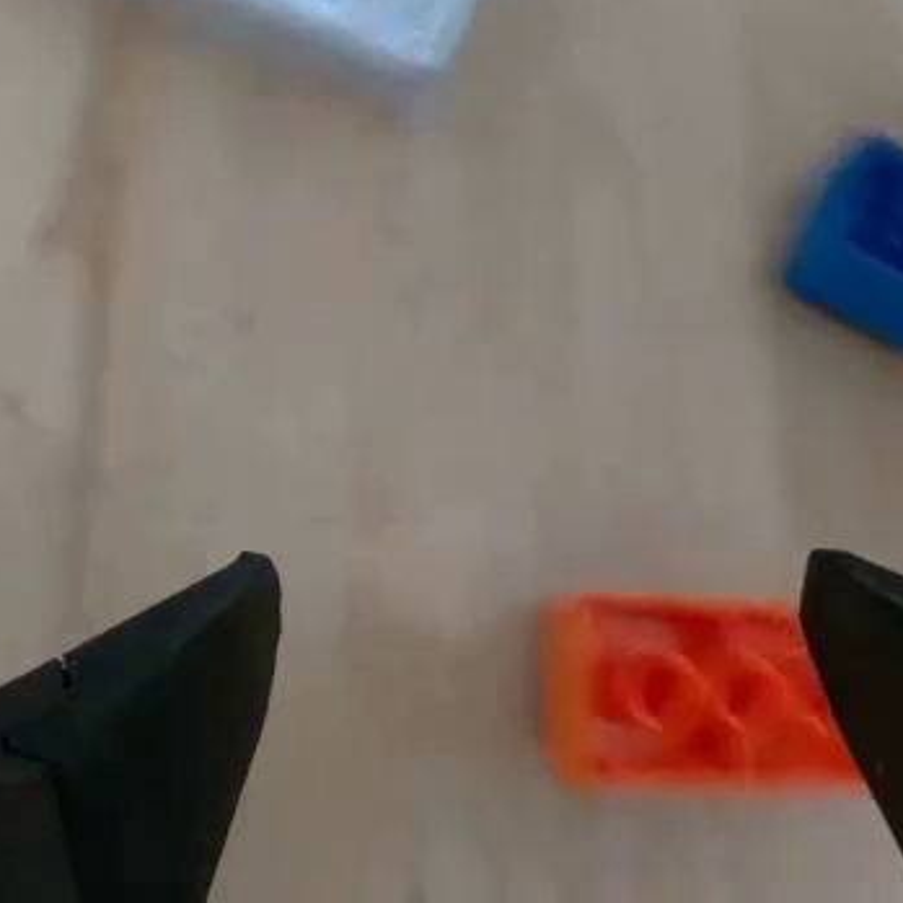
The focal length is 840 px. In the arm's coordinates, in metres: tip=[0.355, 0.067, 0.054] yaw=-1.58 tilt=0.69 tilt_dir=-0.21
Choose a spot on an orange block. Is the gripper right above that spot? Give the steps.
Orange block: at (702, 692)
Going straight down, the gripper lands at: (469, 628)
Error right in the image ≈ 0.037 m
Error up in the image ≈ -0.013 m
Image right, in the arm's axes = (cos(yaw), sin(yaw)) = (cos(-1.58), sin(-1.58)) = (-0.009, -1.000)
Image up, in the arm's axes = (-sin(yaw), cos(yaw)) = (1.000, -0.009)
Move = error right * image right + error up * image up = 0.037 * (-0.009, -1.000) + (-0.013) * (1.000, -0.009) = (-0.013, -0.037) m
Goal = tip + move = (0.355, 0.067) + (-0.013, -0.037) = (0.342, 0.030) m
Length of the move = sqrt((-0.013)^2 + (-0.037)^2) = 0.039 m
Lined up (within 0.02 m)? 0.039 >= 0.02, so no
